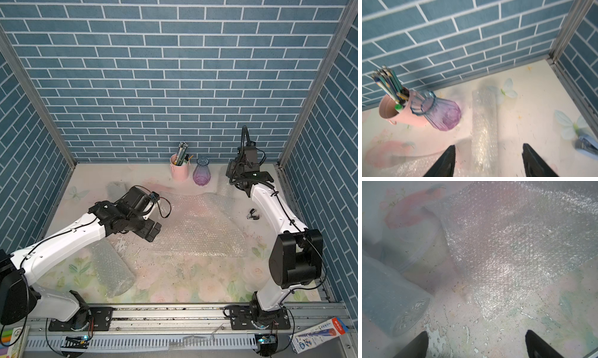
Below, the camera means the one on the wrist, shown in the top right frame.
Prompt: As seen in the photo, which lies farther from the camera: the surface at (596, 141) or the surface at (419, 88)? Reply in plain English.
Response: the surface at (419, 88)

Prompt: For this image, determine the depth of the rolled tube located at (484, 122). Reply in plain English.
Response: 266 mm or so.

Prompt: i need the depth for the surface at (379, 130)
Reply in plain English.
Response: 409 mm from the camera.

Prompt: Looking at this photo, what's the depth of the surface at (474, 146)? Reply in plain English.
Response: Its depth is about 252 mm.

Prompt: Is the surface at (465, 94) at less than 200 mm from the camera? Write 1 for yes and 0 for no.
Response: 0

Prompt: From this vantage point, how far off is the surface at (575, 65)? Reply in plain English.
Response: About 361 mm from the camera.

